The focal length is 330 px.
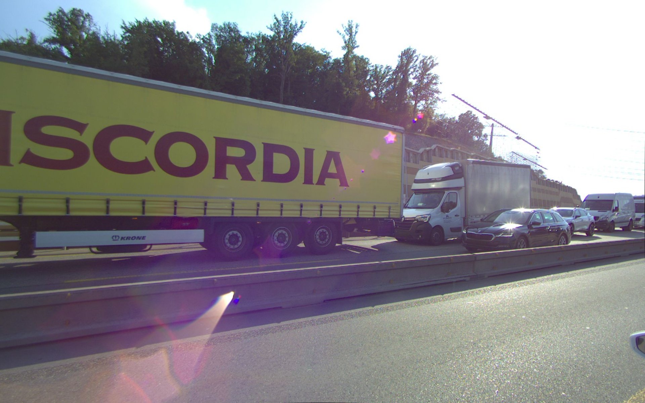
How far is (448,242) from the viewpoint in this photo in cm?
1255

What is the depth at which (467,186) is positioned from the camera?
1337cm

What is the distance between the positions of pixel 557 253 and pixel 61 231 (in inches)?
507

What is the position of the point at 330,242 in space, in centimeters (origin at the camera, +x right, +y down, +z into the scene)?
(16, 110, 968)

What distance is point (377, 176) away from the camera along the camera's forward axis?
34.9 ft

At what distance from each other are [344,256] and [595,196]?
22875 millimetres

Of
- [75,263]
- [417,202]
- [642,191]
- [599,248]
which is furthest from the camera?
[642,191]

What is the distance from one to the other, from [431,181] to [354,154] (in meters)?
4.52

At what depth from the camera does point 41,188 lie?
249 inches

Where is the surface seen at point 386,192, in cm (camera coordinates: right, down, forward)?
(201, -35, 1084)

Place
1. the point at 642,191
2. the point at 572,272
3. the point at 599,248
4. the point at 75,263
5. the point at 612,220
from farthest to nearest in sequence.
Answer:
the point at 642,191, the point at 612,220, the point at 599,248, the point at 572,272, the point at 75,263

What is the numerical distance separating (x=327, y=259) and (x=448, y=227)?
6.48 m

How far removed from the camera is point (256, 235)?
35.4 feet

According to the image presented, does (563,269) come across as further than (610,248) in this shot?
No

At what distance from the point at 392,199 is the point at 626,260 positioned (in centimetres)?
670

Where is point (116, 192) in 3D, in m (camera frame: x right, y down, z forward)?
(-4.37, -0.23, 6.94)

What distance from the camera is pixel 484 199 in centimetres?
1402

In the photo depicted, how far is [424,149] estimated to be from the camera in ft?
251

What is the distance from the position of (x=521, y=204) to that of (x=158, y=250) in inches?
608

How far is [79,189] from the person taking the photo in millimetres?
6616

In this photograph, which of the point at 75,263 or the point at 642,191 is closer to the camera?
the point at 75,263

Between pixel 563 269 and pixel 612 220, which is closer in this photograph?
pixel 563 269

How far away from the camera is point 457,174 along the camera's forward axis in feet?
43.3
